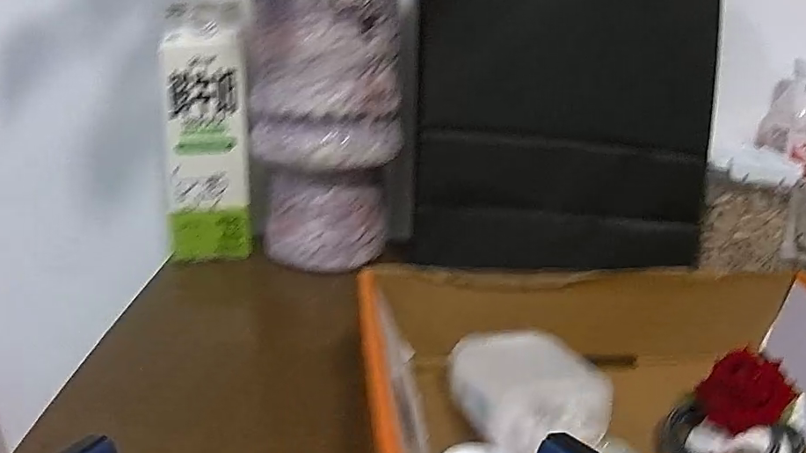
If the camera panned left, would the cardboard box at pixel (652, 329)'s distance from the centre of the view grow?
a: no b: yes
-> b
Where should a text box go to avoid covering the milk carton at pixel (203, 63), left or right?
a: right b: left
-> a
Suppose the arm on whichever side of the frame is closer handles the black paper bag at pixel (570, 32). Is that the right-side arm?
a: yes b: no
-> a
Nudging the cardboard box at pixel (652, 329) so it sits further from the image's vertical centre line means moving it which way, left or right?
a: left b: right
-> b
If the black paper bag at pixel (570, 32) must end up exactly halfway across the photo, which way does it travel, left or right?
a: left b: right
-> a
